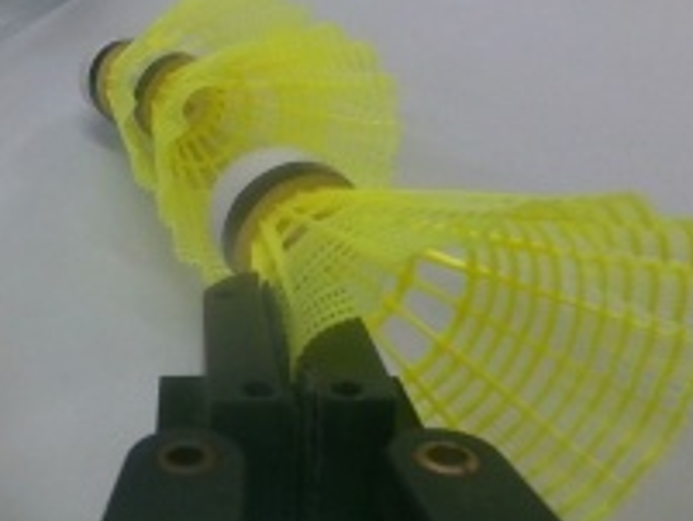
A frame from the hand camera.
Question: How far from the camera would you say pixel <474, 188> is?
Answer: About 0.218 m.

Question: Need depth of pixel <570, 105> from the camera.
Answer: About 0.242 m.

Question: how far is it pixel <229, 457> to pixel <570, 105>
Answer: About 0.200 m.

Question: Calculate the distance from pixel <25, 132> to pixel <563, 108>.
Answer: About 0.172 m.

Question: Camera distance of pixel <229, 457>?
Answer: About 0.069 m.

